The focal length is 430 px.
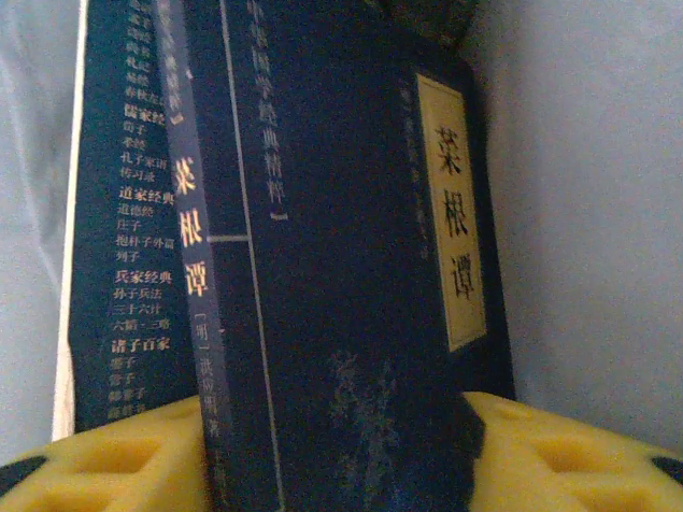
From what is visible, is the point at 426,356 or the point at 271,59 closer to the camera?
the point at 271,59

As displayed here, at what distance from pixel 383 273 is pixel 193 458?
0.048 m

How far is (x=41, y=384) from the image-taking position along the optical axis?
12.1 centimetres

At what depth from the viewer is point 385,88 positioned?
0.099 metres

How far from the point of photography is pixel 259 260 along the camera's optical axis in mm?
67

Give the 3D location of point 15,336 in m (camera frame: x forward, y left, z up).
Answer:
(0.118, 0.092, -0.023)

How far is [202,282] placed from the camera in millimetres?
63

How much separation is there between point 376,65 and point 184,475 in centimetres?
9.1

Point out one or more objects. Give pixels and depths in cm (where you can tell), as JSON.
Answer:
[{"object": "yellow label", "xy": [452, 201]}, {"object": "stiff navy blue book", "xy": [342, 266], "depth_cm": 8.0}]

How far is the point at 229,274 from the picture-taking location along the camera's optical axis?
6.3 cm

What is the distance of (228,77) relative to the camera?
0.220 ft

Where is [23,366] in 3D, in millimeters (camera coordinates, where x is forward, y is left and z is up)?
(119, 90, -31)

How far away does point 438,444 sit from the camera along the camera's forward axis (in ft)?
0.297

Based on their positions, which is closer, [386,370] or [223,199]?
[223,199]

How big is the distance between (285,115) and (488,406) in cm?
6.7

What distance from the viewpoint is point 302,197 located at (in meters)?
0.075

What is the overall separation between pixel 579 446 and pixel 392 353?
0.036 m
